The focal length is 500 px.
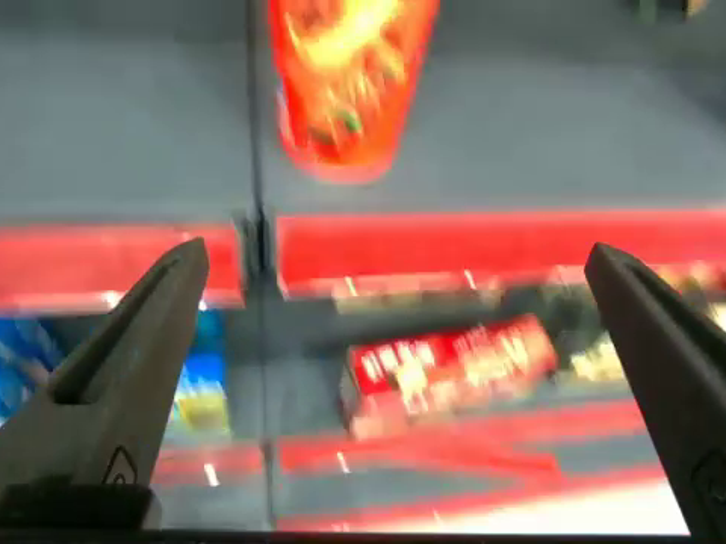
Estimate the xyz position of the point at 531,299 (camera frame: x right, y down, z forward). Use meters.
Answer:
(0.250, 0.042, 0.731)

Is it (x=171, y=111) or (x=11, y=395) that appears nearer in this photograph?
(x=171, y=111)

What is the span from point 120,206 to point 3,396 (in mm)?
353

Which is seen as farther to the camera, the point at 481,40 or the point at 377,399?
the point at 377,399

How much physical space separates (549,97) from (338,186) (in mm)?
178

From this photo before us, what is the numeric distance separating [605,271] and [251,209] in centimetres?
18.1

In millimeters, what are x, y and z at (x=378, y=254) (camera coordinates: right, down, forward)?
(8, -9, 268)

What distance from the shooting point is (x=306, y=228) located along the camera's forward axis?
252 millimetres

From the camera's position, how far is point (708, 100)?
0.369 meters

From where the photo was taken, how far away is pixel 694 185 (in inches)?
12.23

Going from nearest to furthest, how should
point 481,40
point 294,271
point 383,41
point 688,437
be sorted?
point 688,437
point 383,41
point 294,271
point 481,40

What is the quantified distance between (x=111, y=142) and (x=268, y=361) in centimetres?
40.6

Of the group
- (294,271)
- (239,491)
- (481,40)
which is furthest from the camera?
(239,491)

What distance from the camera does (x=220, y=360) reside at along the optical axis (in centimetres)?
49.4

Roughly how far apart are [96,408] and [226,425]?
0.520 metres

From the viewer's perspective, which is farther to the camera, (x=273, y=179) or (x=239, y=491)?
(x=239, y=491)

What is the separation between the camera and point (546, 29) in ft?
1.286

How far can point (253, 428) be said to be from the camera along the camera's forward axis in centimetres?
57.7

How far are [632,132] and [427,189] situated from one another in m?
0.165

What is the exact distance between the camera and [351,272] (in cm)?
27.1

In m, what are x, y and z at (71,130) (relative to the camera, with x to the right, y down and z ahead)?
(-0.157, -0.076, 0.265)

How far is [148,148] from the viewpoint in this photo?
265mm

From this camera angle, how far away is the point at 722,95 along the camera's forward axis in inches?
14.79
